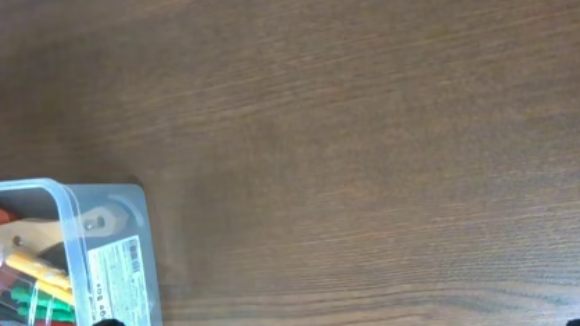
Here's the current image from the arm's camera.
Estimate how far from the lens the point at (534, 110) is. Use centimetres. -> 29.8 cm
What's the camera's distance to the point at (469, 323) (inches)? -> 12.4 in
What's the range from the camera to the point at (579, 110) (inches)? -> 11.4 in
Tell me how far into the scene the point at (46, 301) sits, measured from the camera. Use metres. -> 0.397 m
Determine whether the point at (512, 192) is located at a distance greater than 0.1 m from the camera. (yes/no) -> yes
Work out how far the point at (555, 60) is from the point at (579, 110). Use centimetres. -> 3.8 cm
